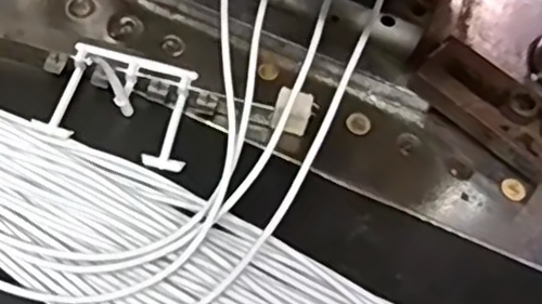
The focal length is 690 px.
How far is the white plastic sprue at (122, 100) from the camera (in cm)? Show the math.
Edges: (42, 124), (184, 163)
Physical size: about 7.9 cm
Size in pixels = sqrt((184 - 42)^2 + (163 - 124)^2) = 147 px
Distance from the camera = focal length * physical size / size in pixels = 690 * 7.9 / 147 = 37.1 cm
